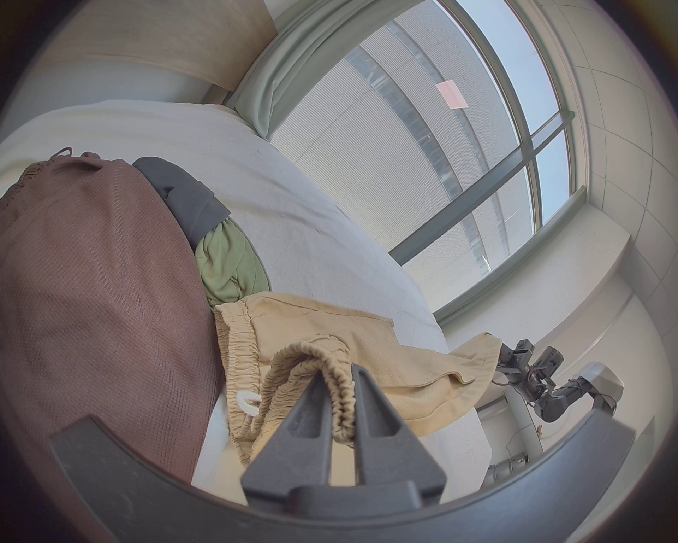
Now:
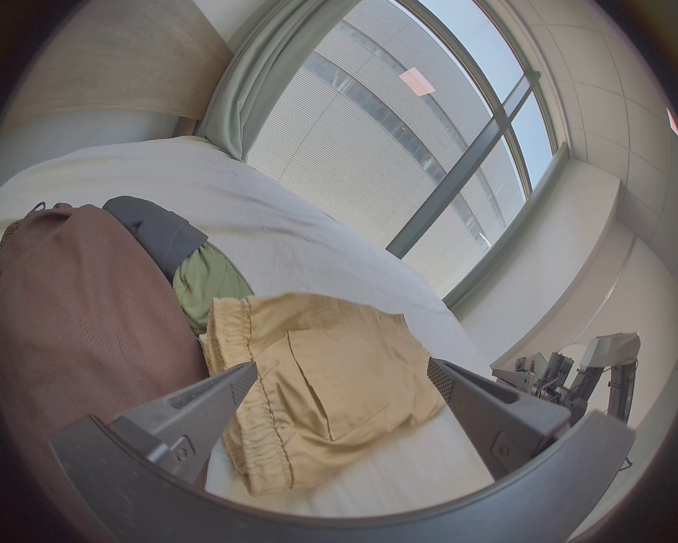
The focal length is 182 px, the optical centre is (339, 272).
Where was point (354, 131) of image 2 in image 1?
[381, 132]
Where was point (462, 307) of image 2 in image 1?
[451, 324]
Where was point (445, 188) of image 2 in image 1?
[458, 205]
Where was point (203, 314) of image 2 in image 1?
[221, 287]
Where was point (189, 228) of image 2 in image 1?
[215, 201]
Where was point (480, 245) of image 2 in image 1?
[480, 268]
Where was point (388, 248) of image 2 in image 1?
[390, 253]
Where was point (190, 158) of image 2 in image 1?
[218, 128]
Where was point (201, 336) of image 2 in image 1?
[216, 307]
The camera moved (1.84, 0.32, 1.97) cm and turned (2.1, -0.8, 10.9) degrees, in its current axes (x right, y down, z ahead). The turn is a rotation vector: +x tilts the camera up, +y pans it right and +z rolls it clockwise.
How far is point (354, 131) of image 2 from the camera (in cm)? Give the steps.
Same point in image 1: (381, 132)
Lens distortion: too large to triangulate
Estimated depth ≈ 93.5 cm
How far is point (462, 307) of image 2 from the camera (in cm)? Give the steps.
Same point in image 1: (451, 324)
Lens distortion: too large to triangulate
Estimated depth ≈ 177.7 cm
